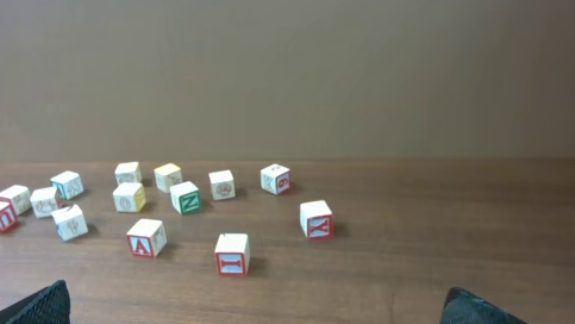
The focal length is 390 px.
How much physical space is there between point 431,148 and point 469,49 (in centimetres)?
14.9

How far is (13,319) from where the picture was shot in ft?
0.229

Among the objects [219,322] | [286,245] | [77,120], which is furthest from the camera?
[77,120]

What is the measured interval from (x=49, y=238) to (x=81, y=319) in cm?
16.5

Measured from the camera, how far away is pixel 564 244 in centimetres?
41.1

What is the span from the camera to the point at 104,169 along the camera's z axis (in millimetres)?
626

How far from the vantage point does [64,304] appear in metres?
0.089

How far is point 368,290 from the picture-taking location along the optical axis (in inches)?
14.17

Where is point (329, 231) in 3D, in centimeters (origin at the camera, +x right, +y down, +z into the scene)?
(4.5, 7.7, 43.3)

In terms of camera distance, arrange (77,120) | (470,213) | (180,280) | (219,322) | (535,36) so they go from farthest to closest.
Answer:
(77,120) → (535,36) → (470,213) → (180,280) → (219,322)

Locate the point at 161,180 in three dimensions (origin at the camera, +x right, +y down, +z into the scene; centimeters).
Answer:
(-18.2, 2.7, 54.2)

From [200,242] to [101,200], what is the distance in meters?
0.196

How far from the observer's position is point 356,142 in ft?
2.008

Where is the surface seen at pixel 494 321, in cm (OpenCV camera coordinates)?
(4.1, 3.1, 7.9)

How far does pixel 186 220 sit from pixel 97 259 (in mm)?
112

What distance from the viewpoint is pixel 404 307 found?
0.340 meters

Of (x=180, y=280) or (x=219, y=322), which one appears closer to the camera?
(x=219, y=322)

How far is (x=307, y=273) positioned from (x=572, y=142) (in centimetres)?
46.2

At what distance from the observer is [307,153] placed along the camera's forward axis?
626 millimetres

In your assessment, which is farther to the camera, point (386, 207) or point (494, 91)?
point (494, 91)

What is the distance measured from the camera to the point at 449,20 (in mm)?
527

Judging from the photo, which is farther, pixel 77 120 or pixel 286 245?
pixel 77 120

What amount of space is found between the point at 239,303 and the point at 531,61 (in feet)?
1.621
